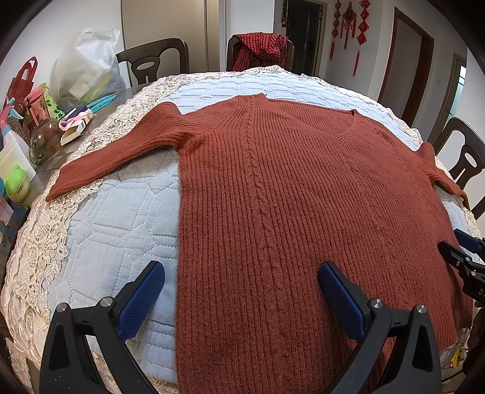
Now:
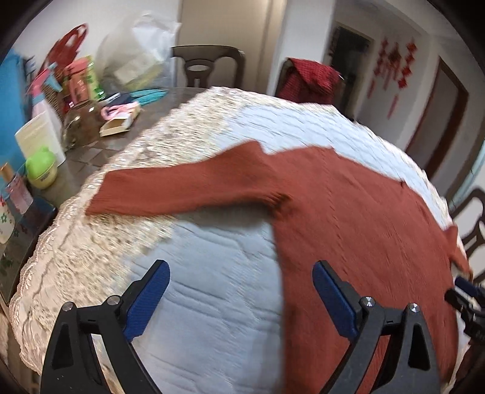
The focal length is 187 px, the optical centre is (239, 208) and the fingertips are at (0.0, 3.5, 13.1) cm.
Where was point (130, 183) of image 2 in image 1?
[75, 168]
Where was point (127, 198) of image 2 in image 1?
[72, 178]
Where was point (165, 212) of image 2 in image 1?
[96, 178]
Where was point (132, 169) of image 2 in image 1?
[79, 158]
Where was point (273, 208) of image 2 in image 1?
[177, 147]
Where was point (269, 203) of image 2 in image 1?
[171, 143]
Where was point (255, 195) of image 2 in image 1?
[157, 139]
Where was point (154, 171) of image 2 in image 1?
[94, 153]
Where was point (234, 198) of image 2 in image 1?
[142, 148]
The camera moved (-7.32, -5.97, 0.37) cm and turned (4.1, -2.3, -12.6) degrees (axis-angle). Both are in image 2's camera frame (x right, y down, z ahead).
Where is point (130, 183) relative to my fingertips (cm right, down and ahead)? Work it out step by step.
Match in image 1: (75, 168)
Lens distortion: too large to triangulate
Depth by eye ≈ 18.3 cm
Right of the camera ≈ -12.3 cm
Down from the camera ≈ -2.8 cm
Offset = (right, down, depth) − fingertips = (-12.3, -2.8, 18.3) − (0.0, 3.5, 13.1) = (-12.3, -6.3, 5.2) cm
Between the fingers? no
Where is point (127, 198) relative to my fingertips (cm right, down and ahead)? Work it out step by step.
Match in image 1: (72, 178)
Lens distortion: too large to triangulate
Depth by eye ≈ 17.0 cm
Right of the camera ≈ -11.7 cm
Down from the camera ≈ -1.0 cm
Offset = (right, down, depth) − fingertips = (-11.7, -1.0, 17.0) − (0.0, 3.5, 13.1) = (-11.7, -4.5, 3.9) cm
Between the fingers? no
